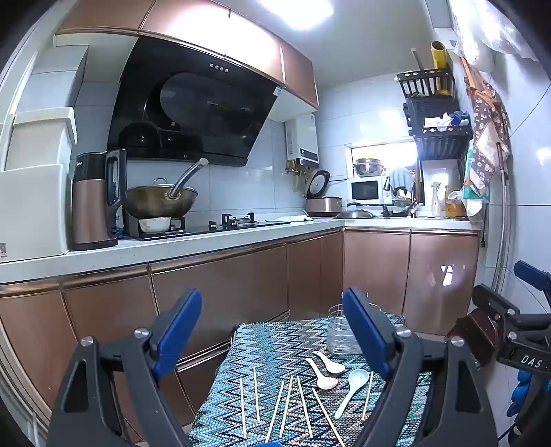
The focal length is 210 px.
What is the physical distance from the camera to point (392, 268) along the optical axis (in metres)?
1.14

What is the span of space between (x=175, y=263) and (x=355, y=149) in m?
1.88

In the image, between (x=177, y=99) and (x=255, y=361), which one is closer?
(x=255, y=361)

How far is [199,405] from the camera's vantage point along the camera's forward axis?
0.56 meters

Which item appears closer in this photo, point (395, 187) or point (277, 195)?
point (395, 187)

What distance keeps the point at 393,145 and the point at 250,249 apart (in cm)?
165.2

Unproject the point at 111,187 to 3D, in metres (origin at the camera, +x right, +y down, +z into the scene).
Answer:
(-0.438, -0.119, 0.440)

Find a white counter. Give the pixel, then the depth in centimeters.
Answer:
[172,240], 54.6 centimeters

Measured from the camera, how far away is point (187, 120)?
828 mm

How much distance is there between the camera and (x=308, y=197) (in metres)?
1.86

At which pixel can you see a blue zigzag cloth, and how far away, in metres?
(276, 347), 0.580 metres

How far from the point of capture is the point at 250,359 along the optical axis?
523 millimetres

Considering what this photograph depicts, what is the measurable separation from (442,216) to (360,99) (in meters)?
1.31

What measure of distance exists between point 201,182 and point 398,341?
1.28 metres

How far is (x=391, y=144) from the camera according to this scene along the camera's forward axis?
1573 millimetres

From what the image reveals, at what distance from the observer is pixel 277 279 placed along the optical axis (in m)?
0.87

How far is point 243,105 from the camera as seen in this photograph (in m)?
1.01

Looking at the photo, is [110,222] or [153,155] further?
[153,155]

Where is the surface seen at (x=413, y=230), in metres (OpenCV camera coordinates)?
(0.811, -0.007, 1.032)
